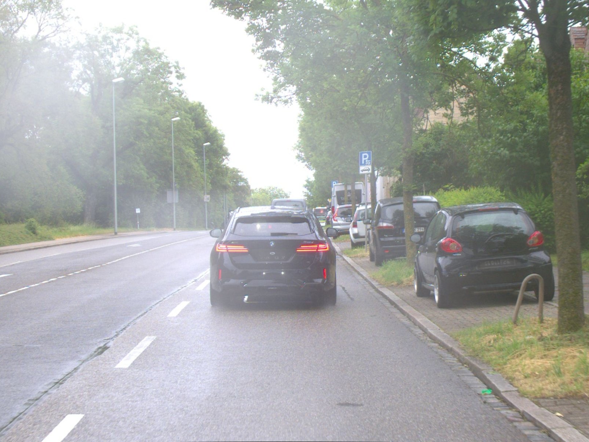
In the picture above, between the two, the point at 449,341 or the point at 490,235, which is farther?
the point at 490,235

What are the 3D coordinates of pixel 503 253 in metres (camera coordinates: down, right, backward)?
(0.45, 2.92, -17.63)

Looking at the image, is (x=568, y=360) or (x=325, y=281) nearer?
(x=568, y=360)

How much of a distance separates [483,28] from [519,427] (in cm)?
471

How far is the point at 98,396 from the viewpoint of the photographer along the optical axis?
10.2 m

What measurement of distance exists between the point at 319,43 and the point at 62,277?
8.25m

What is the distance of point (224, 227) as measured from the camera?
17.7 metres

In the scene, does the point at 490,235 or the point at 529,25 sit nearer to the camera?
the point at 529,25

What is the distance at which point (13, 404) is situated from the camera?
32.1 feet

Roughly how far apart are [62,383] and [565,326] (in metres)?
5.97

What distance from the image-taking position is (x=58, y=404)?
976 cm

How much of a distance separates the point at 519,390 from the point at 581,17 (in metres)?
3.75

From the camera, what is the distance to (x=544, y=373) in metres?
10.7

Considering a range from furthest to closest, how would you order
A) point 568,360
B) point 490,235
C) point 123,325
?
point 490,235
point 123,325
point 568,360

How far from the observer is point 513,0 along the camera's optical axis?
11447 mm

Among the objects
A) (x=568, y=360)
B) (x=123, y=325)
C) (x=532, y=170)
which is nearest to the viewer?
(x=568, y=360)

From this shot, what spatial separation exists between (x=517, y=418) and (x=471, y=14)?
13.7ft

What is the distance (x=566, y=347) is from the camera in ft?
37.9

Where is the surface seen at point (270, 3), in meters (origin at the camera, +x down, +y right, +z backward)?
(-4.24, -0.48, -24.69)

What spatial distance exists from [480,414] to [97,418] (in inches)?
111

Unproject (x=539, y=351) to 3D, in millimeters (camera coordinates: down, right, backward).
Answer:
(1186, 2243, -11579)

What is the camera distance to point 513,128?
100 ft

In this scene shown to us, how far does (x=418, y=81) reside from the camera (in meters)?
25.0
